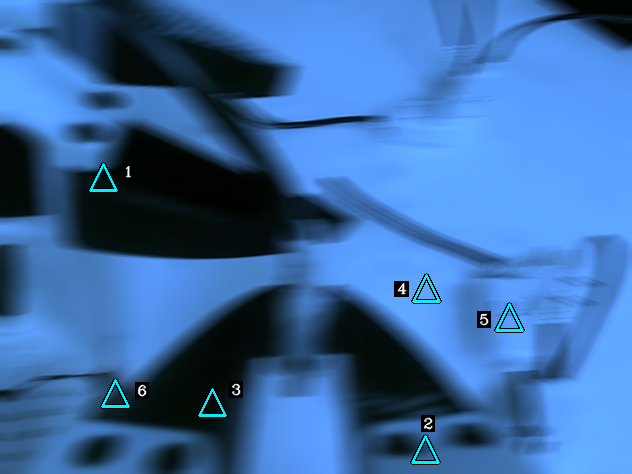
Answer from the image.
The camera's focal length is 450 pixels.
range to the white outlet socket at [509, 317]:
25.4 cm
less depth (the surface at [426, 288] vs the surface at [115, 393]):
The surface at [115, 393]
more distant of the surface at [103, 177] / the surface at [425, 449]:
The surface at [103, 177]
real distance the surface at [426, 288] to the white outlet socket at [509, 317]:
5.1 cm
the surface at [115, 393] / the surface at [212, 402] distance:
17.6 cm
